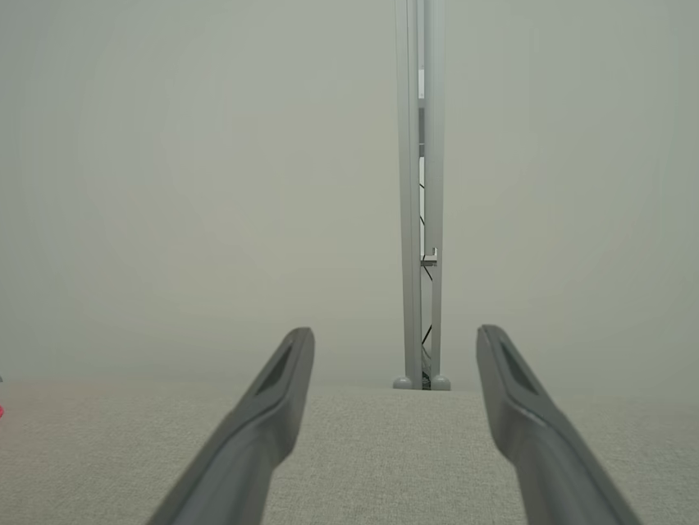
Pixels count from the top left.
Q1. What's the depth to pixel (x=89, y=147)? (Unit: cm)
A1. 75.3 cm

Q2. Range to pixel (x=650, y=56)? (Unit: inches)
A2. 21.9 in

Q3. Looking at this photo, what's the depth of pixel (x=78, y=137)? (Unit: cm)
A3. 75.0 cm

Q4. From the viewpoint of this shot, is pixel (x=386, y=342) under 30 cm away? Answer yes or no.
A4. No

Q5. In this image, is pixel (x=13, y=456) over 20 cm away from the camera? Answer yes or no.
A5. Yes

